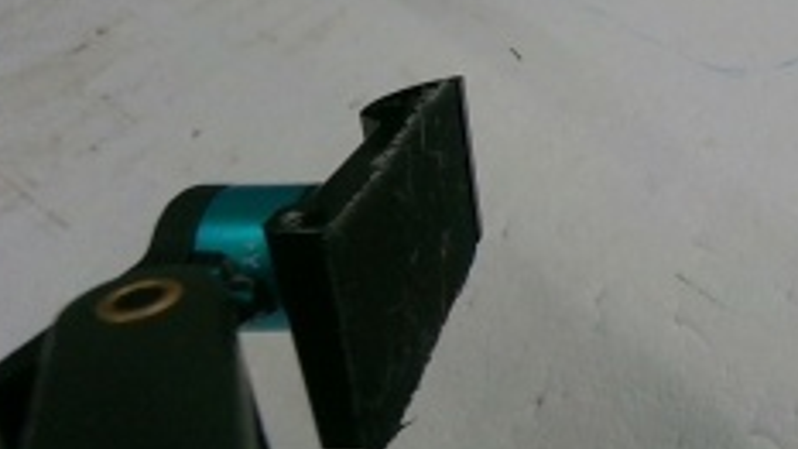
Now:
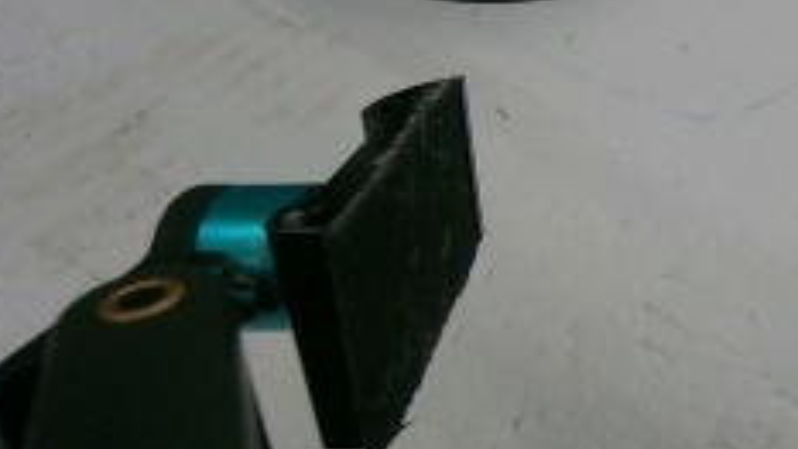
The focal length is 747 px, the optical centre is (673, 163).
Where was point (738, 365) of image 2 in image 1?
[777, 345]
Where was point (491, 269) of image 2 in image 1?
[507, 228]
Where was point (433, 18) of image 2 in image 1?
out of view
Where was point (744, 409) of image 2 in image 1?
[785, 393]
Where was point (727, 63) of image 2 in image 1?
[758, 13]
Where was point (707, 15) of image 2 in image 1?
out of view
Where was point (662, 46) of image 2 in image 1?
out of view
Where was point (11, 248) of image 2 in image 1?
out of view
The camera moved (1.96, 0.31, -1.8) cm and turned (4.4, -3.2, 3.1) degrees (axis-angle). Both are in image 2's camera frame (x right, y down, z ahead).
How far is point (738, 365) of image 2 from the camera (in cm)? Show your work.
Same point in image 1: (777, 345)
Lens distortion: small
Corrected for the turn = (777, 345) rotated by (-4.4, 3.2, -3.1) degrees = (834, 402)
Shift in x = 834 − 738 = 96 px
Pixels from centre = 834 − 673 = 161 px
Depth = (focal length × move right − pixels from centre × move ahead) / shift = (747 × 1.96 − 161 × (-1.8)) / 96 = (1464.12 − (-289.8)) / 96 = 1753.92 / 96 = 18.3 cm
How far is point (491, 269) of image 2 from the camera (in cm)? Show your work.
Same point in image 1: (507, 228)
Lens distortion: small
Corrected for the turn = (507, 228) rotated by (-4.4, 3.2, -3.1) degrees = (554, 293)
Shift in x = 554 − 491 = 63 px
Pixels from centre = 554 − 673 = -119 px
Depth = (focal length × move right − pixels from centre × move ahead) / shift = (747 × 1.96 − (-119) × (-1.8)) / 63 = (1464.12 − 214.2) / 63 = 1249.92 / 63 = 19.8 cm
